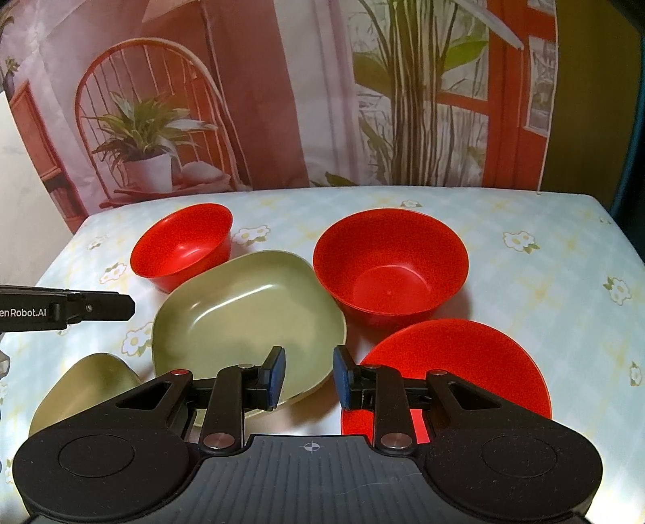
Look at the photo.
**From the camera, how far is point (244, 80)?**
Maybe 37.6 cm.

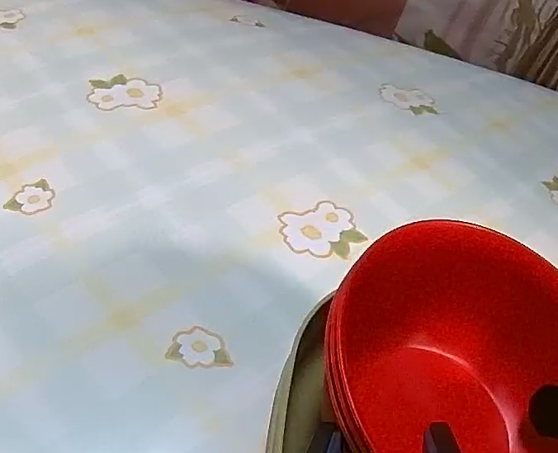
**From the camera, how far is point (356, 212)?**
Maybe 33.4 cm.

